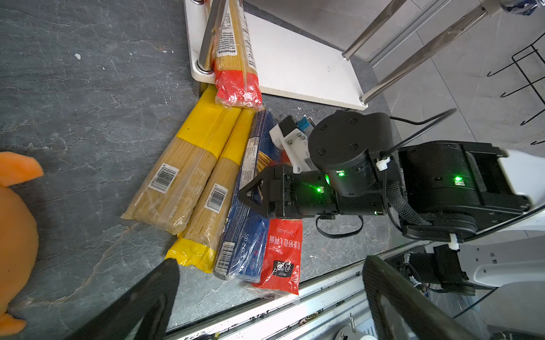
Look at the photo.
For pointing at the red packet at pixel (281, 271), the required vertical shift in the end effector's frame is down.
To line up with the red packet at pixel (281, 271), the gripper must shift right.
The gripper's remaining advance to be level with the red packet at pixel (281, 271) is 0.14 metres.
